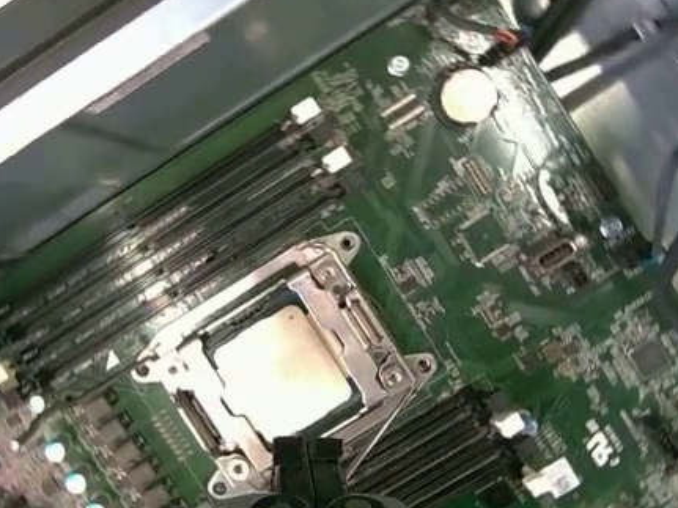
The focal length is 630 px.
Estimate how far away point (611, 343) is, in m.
0.24
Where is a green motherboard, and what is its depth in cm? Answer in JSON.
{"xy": [16, 422], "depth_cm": 24.9}
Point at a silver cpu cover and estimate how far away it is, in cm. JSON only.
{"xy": [287, 353], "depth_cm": 23.5}
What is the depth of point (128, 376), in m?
0.25
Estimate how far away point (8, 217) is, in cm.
19.3
